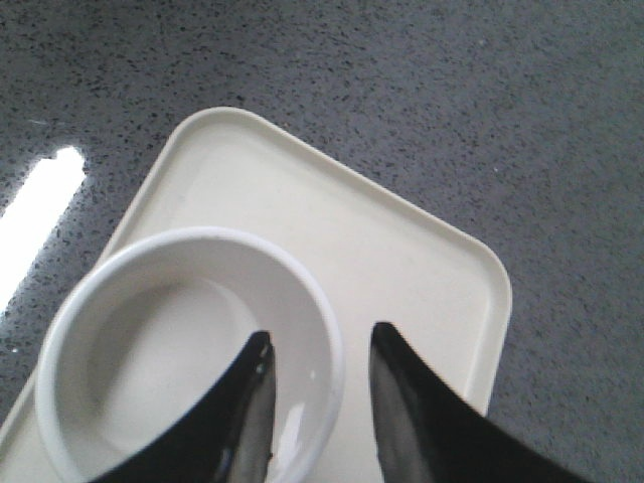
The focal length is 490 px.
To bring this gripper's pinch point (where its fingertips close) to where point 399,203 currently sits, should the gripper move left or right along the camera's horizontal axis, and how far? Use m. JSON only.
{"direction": "right", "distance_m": 0.044}

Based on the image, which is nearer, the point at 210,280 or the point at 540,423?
the point at 210,280

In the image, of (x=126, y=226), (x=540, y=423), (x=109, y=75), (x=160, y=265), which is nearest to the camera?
(x=160, y=265)

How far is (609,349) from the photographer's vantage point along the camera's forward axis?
0.343 meters

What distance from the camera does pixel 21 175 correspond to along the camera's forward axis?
0.756ft

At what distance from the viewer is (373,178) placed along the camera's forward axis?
0.302 metres

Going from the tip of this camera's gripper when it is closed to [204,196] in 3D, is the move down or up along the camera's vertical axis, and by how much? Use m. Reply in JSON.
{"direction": "up", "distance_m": 0.049}

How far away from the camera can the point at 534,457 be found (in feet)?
0.217

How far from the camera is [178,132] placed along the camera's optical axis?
0.810 ft

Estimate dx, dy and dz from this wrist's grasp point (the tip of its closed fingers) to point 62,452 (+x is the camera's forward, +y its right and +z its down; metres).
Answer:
(0.037, -0.082, 0.036)

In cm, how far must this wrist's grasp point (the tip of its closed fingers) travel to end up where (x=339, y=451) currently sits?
16.3

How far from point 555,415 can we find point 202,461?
1.021 feet

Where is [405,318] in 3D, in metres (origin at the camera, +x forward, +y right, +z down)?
(0.287, 0.050, 0.051)

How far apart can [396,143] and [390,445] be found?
240 millimetres

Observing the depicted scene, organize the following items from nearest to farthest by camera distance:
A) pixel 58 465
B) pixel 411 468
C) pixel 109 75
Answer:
pixel 411 468 → pixel 58 465 → pixel 109 75

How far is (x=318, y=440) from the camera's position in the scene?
0.167 m

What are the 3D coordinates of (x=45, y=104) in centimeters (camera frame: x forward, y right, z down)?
(24.1, -13.2, -6.1)

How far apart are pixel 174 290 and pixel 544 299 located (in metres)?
0.239

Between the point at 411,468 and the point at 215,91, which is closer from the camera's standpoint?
the point at 411,468

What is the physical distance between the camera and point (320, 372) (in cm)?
18.1

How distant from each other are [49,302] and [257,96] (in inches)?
5.95

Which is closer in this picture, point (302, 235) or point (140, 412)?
point (140, 412)

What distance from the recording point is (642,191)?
15.35 inches

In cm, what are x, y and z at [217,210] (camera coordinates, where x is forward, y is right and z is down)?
(26.0, -5.3, -1.0)

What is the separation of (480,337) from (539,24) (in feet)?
0.820

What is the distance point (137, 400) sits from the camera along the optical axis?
8.75 inches

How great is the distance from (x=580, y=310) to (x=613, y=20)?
256mm
